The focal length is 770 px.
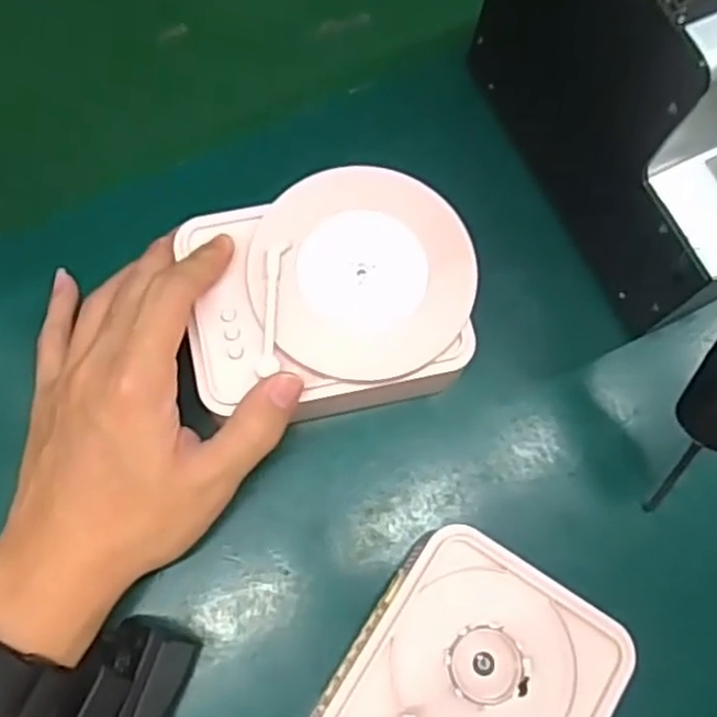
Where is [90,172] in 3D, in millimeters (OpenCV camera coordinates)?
(-149, -103, 424)

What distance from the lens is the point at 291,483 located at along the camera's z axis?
37.7cm

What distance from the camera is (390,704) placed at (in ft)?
1.01

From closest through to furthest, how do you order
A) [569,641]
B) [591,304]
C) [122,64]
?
[569,641] < [591,304] < [122,64]

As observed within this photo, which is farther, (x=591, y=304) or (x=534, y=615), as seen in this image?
(x=591, y=304)

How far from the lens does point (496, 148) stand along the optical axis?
1.361 feet

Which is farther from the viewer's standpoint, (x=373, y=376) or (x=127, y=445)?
(x=373, y=376)

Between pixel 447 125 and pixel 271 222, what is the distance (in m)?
0.13

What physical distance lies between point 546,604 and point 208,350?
18.1cm

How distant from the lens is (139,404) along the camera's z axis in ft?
1.02

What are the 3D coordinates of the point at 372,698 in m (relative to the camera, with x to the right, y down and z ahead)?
(0.006, 0.136, 0.308)

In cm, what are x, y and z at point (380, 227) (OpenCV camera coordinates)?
(1.0, -6.0, 35.5)

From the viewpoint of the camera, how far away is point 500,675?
31.2cm

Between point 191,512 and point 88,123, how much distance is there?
244 millimetres

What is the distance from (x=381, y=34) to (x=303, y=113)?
0.07 meters

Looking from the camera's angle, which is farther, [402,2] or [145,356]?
[402,2]

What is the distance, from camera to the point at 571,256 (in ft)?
1.33

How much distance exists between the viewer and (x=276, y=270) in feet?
1.13

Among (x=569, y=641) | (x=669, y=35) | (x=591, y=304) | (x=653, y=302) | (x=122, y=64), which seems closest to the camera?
(x=669, y=35)

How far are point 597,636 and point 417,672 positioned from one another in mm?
76

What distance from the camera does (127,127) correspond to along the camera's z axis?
436mm

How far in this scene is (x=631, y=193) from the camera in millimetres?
339

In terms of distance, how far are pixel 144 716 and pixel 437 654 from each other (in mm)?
122
